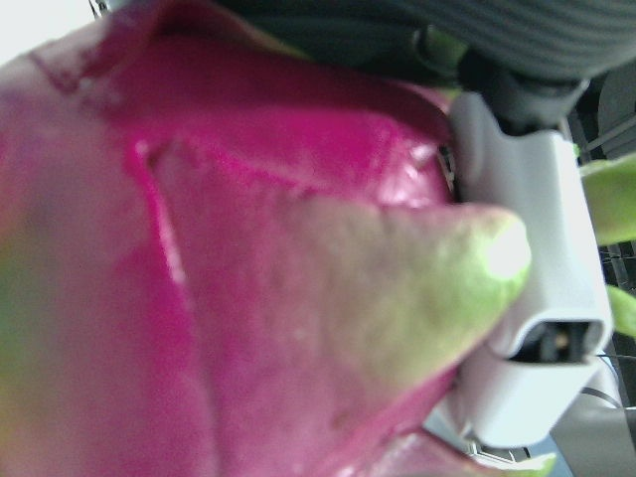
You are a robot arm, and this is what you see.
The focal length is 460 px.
Can you see a dragon fruit? Reply YES or NO.

YES

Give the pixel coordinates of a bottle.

bottle not visible

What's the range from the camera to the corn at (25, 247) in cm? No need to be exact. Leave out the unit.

can't see any corn

If I drew a straight line from the point at (366, 114) to the point at (443, 151), how long would it be in cm? No need to be exact. Leave out the unit.

2

